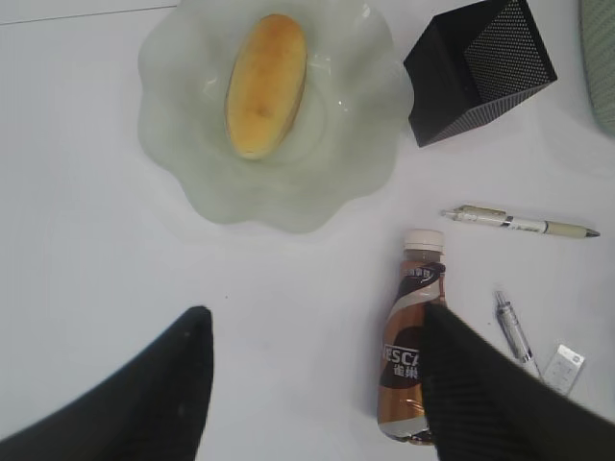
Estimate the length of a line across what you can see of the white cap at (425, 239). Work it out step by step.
Real size ≈ 3.1 cm
Edge pixels: (405, 238), (443, 241)
Size in the image = √((443 − 405)² + (241 − 238)²) = 38 px
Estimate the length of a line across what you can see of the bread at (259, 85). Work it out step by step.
Real size ≈ 5.8 cm
Edge pixels: (230, 78), (302, 96)
Size in the image = √((302 − 230)² + (96 − 78)²) = 74 px
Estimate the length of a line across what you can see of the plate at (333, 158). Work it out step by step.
Real size ≈ 20.9 cm
Edge pixels: (139, 116), (407, 116)
Size in the image = 407 − 139 = 268 px
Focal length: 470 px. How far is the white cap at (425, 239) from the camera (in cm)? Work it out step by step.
Depth = focal length × real size ÷ size in the image = 470 × 3.1 ÷ 38 = 38.3 cm
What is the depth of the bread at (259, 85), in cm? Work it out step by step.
Depth = focal length × real size ÷ size in the image = 470 × 5.8 ÷ 74 = 36.8 cm
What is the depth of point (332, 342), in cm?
41.0
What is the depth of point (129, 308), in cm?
39.8
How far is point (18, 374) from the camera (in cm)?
38.5
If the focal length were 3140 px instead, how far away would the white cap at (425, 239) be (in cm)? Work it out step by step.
Depth = focal length × real size ÷ size in the image = 3140 × 3.1 ÷ 38 = 256.2 cm
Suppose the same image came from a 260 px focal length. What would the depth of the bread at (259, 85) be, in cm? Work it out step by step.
Depth = focal length × real size ÷ size in the image = 260 × 5.8 ÷ 74 = 20.4 cm
